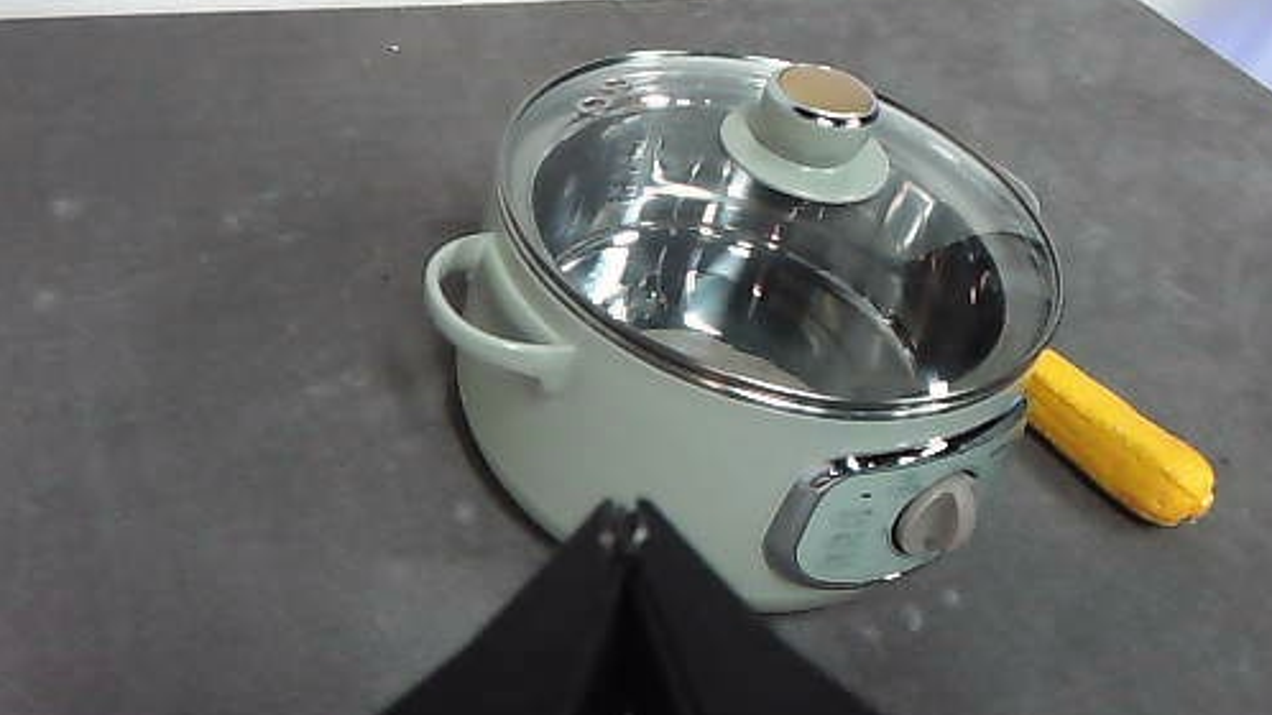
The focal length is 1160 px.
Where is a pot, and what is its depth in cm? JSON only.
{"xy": [747, 333], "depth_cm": 59.5}
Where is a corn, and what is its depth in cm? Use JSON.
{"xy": [1114, 437], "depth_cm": 57.2}
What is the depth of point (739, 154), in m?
0.453
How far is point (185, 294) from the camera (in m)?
0.571
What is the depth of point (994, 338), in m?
0.481
